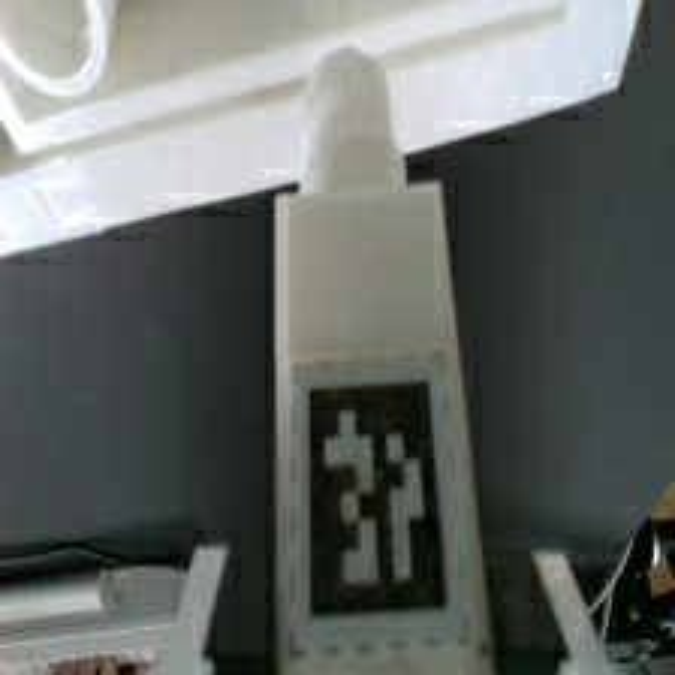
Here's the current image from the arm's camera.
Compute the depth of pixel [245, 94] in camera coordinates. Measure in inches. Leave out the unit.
5.6

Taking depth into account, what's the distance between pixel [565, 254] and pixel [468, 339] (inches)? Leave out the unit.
2.2

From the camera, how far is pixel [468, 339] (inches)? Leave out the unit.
10.6

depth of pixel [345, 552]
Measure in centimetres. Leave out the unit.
7.2

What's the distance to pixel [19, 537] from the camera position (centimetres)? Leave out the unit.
38.3

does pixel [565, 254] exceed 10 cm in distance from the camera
Yep.

